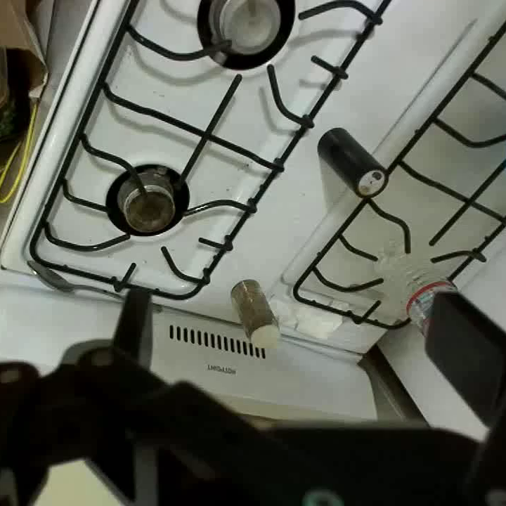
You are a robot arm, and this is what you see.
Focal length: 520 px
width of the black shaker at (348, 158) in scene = 0.04 m
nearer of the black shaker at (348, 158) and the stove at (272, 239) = the black shaker
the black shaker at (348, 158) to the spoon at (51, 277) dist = 0.36 m
